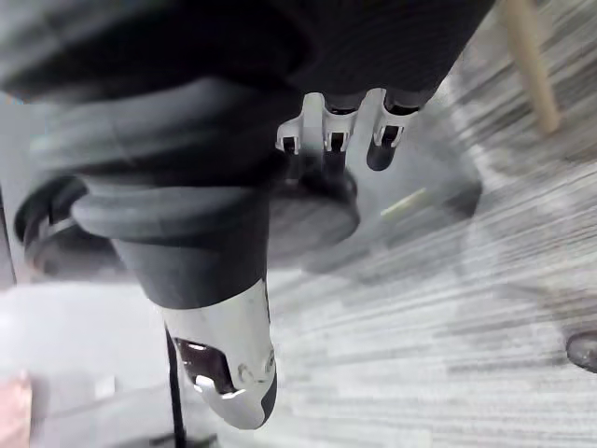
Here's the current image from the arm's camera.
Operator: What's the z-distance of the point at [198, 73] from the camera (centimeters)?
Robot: Roughly 4.9 cm from the viewpoint.
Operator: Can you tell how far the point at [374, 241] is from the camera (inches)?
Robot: About 27.8 in from the camera.
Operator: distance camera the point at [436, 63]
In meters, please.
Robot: 0.073 m, roughly.
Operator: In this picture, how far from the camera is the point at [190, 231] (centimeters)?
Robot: That's 6.0 cm.
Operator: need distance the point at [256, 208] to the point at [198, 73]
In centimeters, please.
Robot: I get 2.9 cm.
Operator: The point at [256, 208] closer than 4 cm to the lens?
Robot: No
